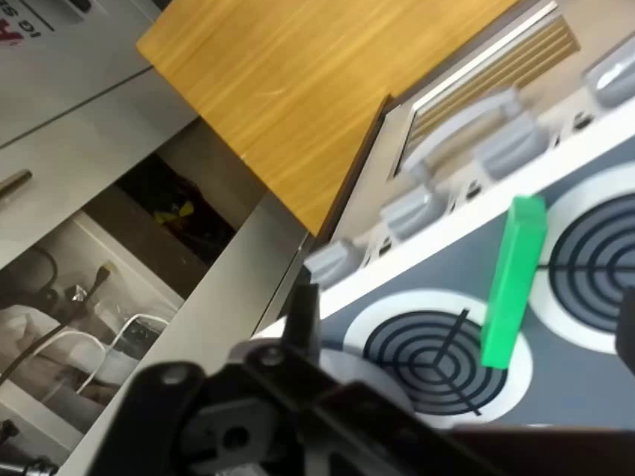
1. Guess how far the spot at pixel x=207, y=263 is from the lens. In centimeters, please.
110.0 cm
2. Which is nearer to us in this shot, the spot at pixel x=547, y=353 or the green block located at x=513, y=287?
the green block located at x=513, y=287
